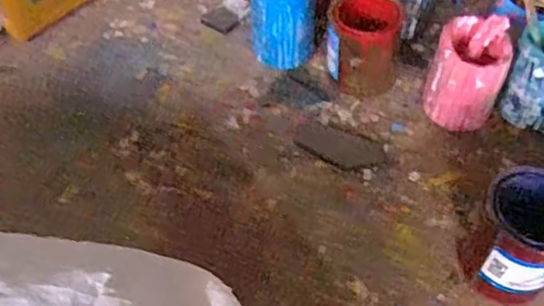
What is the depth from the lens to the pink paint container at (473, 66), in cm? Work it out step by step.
Opposite edges: (492, 14), (452, 131)
Physical size across the line of sight ≈ 17.6 cm
Size in pixels = √((492 - 452)² + (131 - 14)²) = 124 px
Focal length ≈ 600 px
Depth = focal length × physical size / size in pixels = 600 × 17.6 / 124 = 85.2 cm
